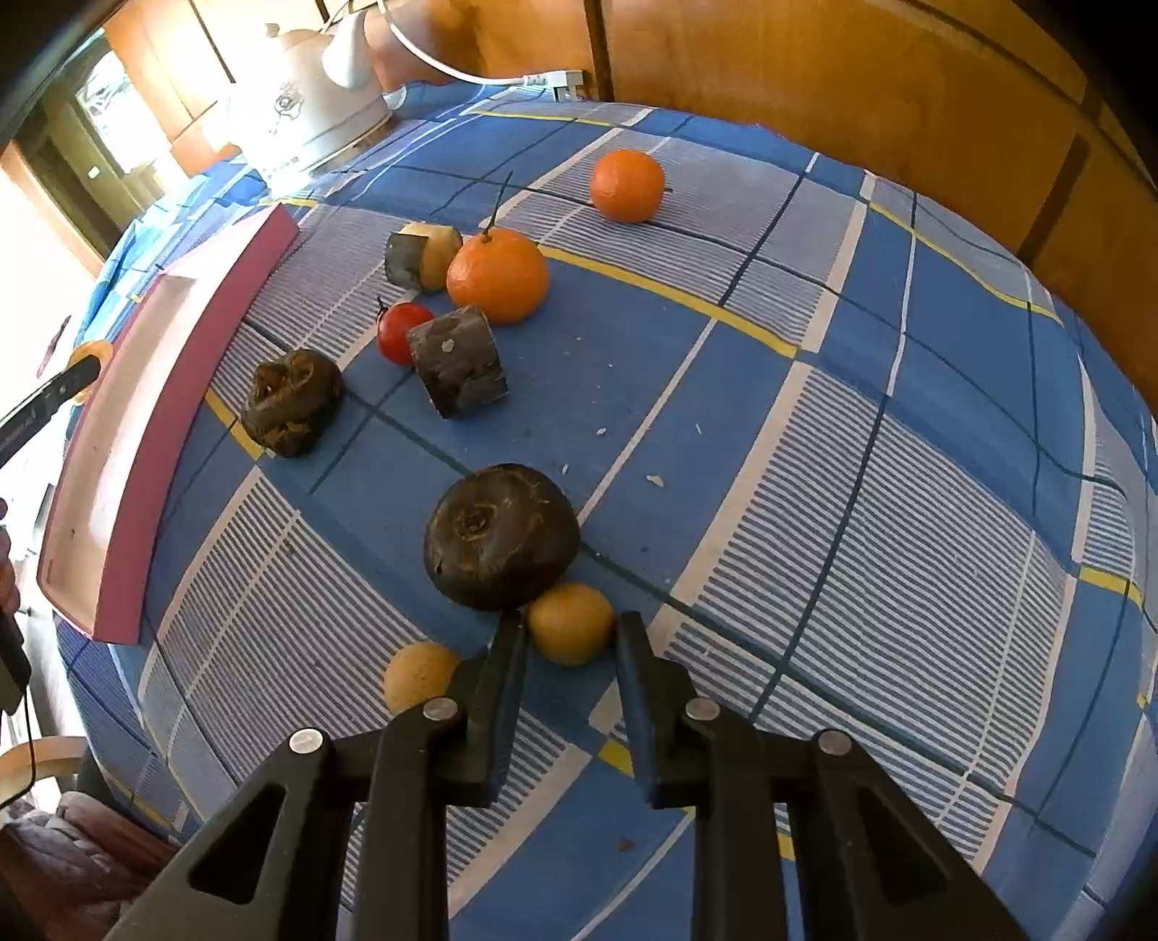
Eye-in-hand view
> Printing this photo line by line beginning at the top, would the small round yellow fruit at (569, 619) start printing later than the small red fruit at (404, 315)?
yes
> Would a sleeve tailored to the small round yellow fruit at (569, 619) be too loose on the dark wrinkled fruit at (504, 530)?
no
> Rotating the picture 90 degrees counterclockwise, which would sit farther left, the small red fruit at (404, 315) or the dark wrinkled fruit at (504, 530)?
the small red fruit
